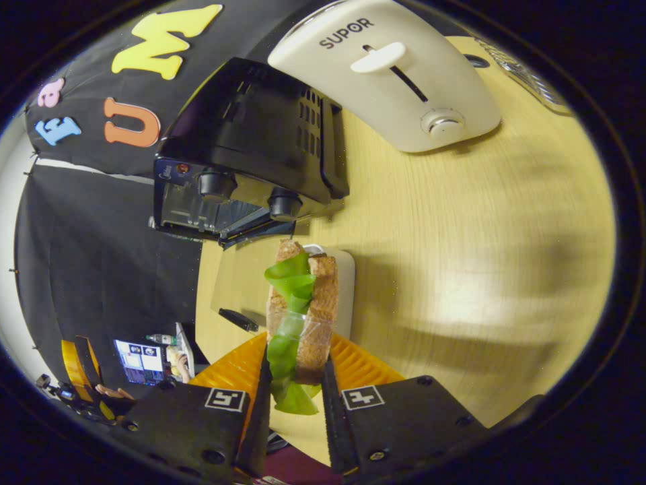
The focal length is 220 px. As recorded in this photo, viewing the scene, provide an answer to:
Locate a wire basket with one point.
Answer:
(523, 71)

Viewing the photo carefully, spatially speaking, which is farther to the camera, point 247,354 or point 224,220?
point 224,220

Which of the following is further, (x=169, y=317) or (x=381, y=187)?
(x=169, y=317)

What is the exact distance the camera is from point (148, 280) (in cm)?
98.3

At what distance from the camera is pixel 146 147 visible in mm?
621

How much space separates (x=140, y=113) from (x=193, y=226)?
0.623m

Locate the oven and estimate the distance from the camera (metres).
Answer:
(251, 154), 0.151 metres

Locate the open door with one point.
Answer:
[231,282]

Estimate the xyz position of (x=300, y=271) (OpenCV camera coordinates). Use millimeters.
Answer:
(-11, 17, 111)

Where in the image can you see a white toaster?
(393, 81)

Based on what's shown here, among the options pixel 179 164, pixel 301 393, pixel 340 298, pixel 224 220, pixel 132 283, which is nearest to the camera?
pixel 301 393

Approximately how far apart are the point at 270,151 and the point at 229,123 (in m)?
0.047

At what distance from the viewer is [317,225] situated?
24.9cm

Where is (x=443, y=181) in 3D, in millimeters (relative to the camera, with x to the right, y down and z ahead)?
(98, -54, 146)

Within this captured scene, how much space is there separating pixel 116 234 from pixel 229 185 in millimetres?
1396

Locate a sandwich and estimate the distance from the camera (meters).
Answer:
[317,316], 0.099 meters

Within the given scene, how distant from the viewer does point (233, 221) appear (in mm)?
357

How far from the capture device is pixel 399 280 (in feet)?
0.522

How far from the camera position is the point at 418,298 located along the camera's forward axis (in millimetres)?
143

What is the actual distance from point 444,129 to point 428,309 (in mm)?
142

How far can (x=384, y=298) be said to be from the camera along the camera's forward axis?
6.47 inches

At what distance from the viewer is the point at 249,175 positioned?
150 millimetres
